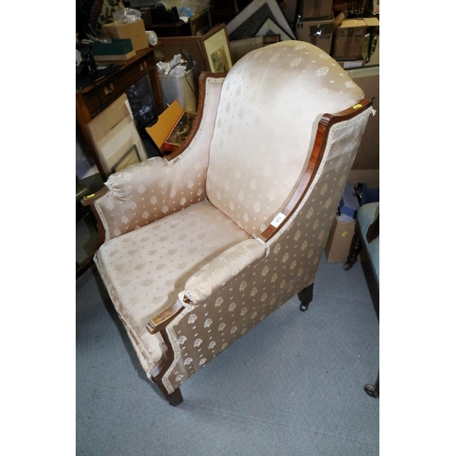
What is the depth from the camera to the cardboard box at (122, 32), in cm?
154.9
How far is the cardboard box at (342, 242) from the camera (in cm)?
160.0
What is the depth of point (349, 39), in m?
2.238
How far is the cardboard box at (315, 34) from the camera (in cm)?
222.5
